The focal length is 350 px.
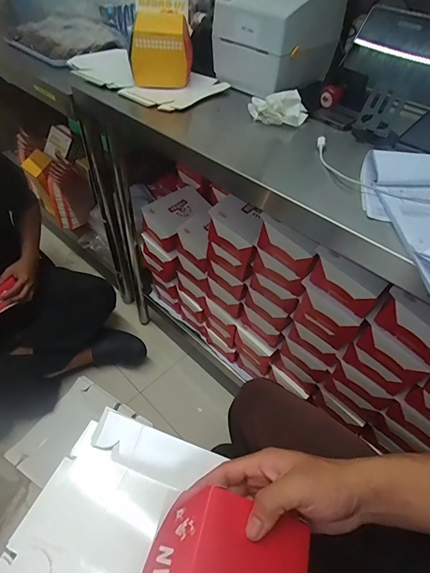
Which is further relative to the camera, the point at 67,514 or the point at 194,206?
the point at 194,206

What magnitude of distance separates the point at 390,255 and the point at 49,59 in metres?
0.87

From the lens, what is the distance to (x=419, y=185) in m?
0.48

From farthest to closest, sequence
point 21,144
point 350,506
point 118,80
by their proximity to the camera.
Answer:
point 21,144 > point 118,80 > point 350,506

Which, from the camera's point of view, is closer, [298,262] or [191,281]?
[298,262]

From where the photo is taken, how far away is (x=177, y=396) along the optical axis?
3.776ft

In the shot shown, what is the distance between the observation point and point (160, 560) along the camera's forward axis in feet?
0.97

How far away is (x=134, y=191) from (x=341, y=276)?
973 millimetres

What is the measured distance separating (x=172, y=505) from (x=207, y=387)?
84.5 centimetres

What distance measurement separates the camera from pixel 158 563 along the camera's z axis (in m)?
0.29

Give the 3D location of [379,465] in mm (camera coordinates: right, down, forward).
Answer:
(155, 169, 334)

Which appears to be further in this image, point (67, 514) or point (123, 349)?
point (123, 349)

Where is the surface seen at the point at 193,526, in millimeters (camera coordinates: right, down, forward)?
(-18, 201, 296)

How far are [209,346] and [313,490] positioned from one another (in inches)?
29.76

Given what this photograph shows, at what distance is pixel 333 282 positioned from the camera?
0.58m

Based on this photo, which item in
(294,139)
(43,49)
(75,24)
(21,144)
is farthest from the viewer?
(21,144)

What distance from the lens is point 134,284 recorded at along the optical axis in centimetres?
118.7

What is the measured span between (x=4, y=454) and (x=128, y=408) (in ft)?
1.13

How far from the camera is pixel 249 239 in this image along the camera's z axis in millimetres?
694

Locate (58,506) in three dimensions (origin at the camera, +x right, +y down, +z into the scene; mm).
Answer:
(-204, 287, 461)

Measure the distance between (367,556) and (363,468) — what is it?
126 millimetres

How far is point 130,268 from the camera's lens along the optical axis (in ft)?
3.78

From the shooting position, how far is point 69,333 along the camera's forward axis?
110.8 centimetres
